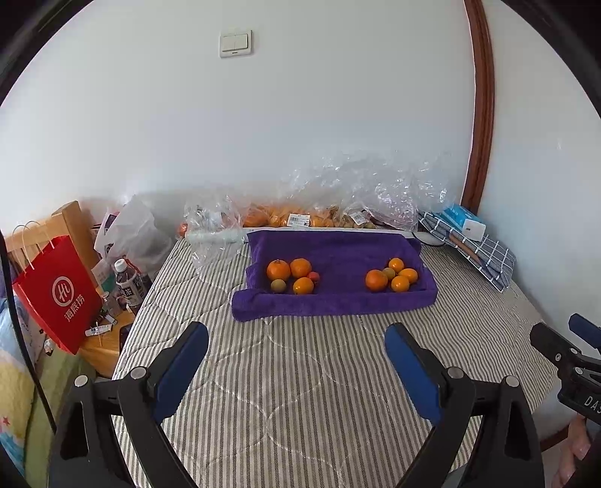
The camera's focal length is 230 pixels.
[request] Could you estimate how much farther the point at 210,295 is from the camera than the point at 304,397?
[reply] 5.8in
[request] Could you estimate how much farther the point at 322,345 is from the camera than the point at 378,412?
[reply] 3.6in
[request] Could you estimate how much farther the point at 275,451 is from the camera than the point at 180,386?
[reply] 4.6in
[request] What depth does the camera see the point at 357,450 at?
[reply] 7.5in
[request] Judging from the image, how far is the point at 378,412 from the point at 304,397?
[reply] 3.8in
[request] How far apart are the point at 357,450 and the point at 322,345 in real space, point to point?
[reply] 6.4in
